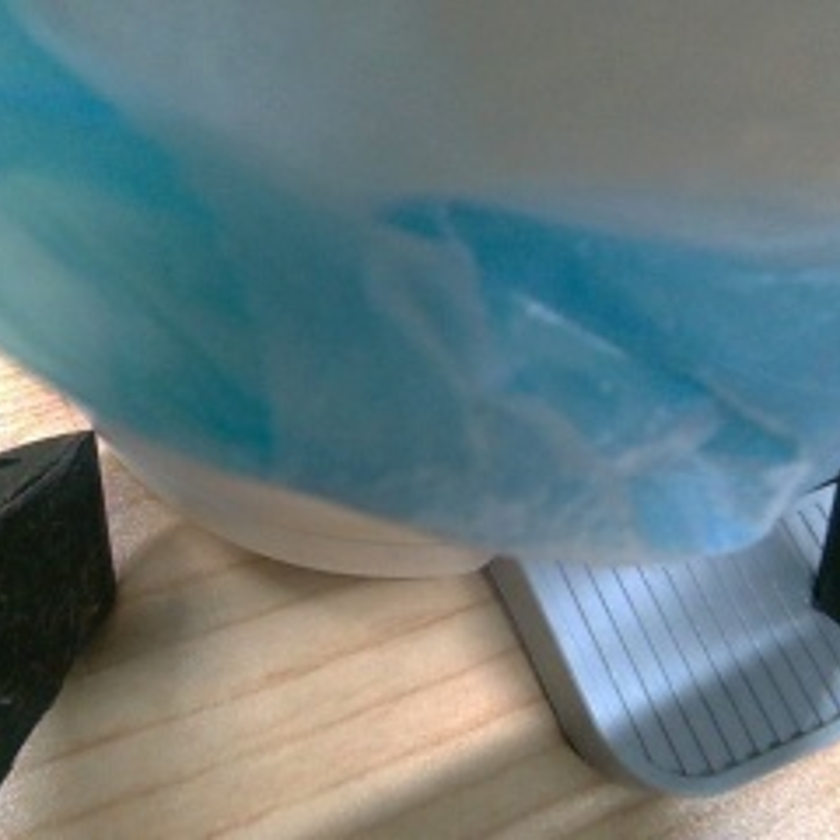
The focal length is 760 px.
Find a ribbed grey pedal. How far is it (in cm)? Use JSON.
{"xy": [708, 680], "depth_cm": 9.4}
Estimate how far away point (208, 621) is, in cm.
9.8
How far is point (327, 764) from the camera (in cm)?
9.1
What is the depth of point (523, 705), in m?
0.097
